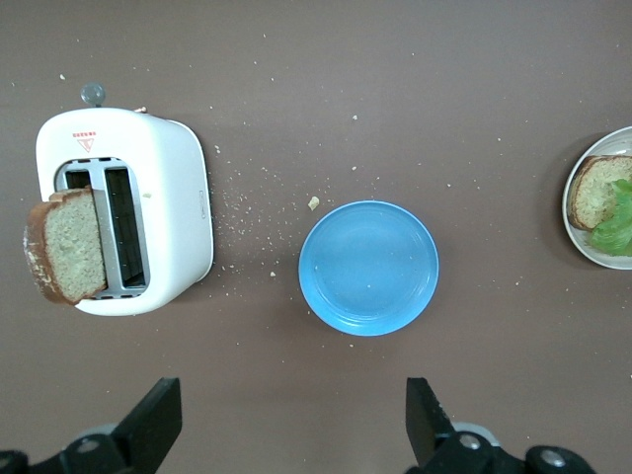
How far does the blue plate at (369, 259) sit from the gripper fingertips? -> The blue plate is 40.2 cm away.
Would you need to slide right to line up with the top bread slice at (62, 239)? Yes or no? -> no
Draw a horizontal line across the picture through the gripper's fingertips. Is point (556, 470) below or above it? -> Point (556, 470) appears below the gripper's fingertips in the picture.
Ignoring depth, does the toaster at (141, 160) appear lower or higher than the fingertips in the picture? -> The toaster at (141, 160) is higher in the picture.
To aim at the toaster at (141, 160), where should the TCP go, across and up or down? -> 17.0 cm to the left and 12.4 cm up to line up with the toaster.
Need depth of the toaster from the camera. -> The toaster sits about 38.5 cm away.
